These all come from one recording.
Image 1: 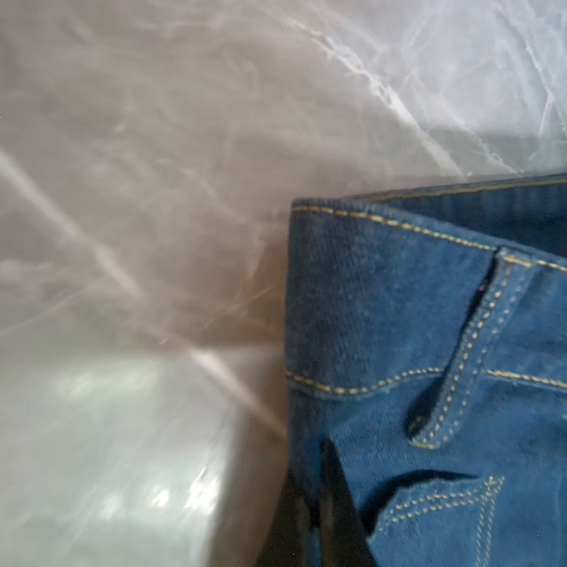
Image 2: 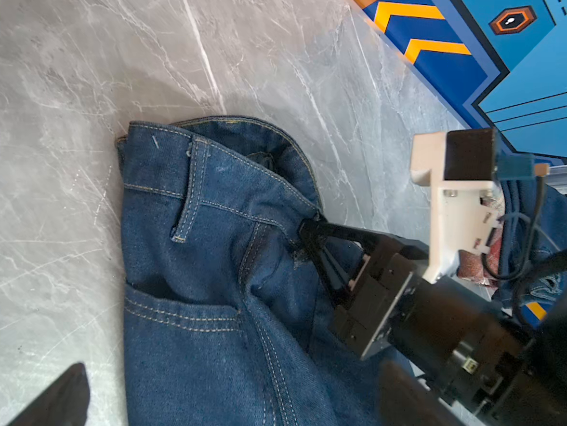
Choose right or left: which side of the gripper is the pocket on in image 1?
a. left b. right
b
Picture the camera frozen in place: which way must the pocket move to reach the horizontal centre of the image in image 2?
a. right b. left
a
